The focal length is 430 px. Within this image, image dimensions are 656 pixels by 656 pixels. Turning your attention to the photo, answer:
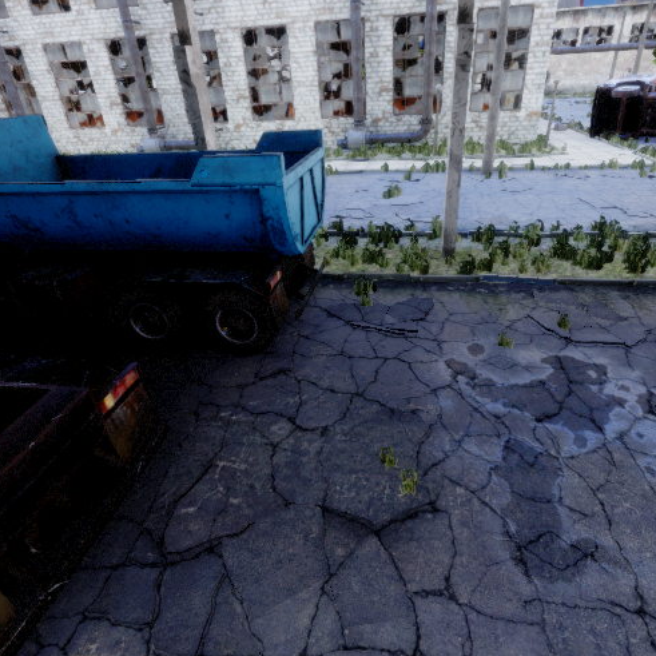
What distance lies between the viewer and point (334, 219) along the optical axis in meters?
13.8

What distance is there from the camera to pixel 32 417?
382cm

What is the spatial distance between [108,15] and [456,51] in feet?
89.0

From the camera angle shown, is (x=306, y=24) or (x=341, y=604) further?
(x=306, y=24)

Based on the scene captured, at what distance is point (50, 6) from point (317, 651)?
53365 millimetres

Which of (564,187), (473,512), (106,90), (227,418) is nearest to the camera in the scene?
(473,512)

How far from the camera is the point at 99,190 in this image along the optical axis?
242 inches

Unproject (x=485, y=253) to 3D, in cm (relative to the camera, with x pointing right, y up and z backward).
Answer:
(399, 191, -1061)

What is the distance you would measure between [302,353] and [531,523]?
163 inches

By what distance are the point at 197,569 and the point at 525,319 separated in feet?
21.4

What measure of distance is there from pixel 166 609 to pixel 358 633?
1.71 m

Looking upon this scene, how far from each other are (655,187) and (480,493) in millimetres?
15807

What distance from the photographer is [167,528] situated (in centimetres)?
457

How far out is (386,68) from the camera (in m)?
24.1

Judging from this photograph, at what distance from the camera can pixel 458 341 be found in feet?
24.1

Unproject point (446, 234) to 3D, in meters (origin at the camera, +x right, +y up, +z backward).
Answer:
(2.90, 2.29, -10.21)

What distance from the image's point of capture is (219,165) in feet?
18.4

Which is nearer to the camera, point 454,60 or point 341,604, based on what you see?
point 341,604

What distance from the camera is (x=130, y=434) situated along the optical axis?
4759 millimetres

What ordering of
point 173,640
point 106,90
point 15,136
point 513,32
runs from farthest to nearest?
1. point 513,32
2. point 106,90
3. point 15,136
4. point 173,640

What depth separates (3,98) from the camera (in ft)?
97.0

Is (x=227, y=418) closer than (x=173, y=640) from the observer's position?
No

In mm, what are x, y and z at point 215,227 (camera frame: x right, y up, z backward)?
(-1675, 1516, -6377)
